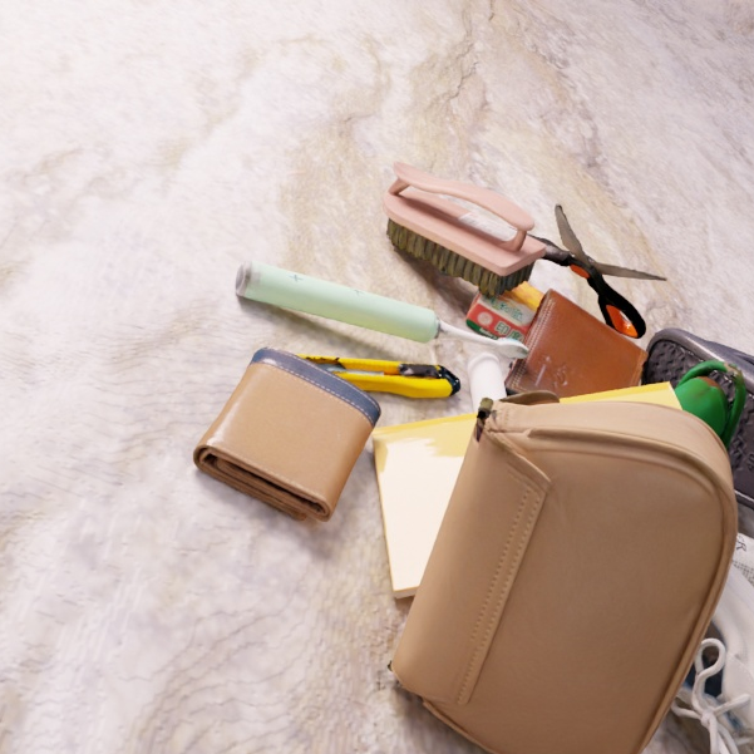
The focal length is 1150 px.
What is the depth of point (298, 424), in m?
0.685
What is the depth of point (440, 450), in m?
0.717
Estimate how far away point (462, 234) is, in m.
0.917
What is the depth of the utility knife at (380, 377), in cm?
80.7
